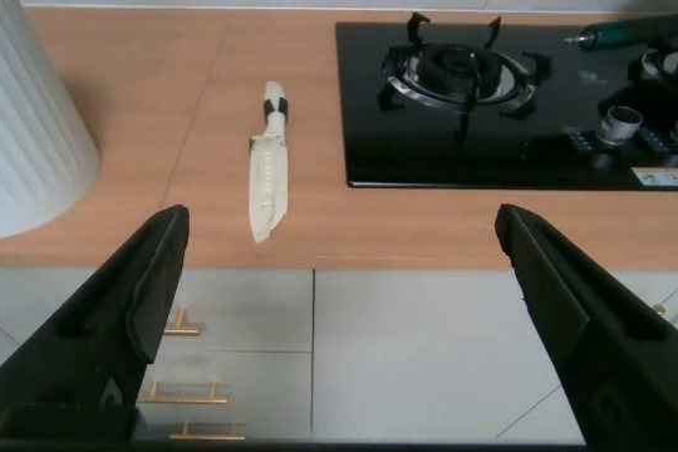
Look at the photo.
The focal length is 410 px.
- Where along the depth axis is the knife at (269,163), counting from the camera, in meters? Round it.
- 0.46 m.
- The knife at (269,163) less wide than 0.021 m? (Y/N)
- N.
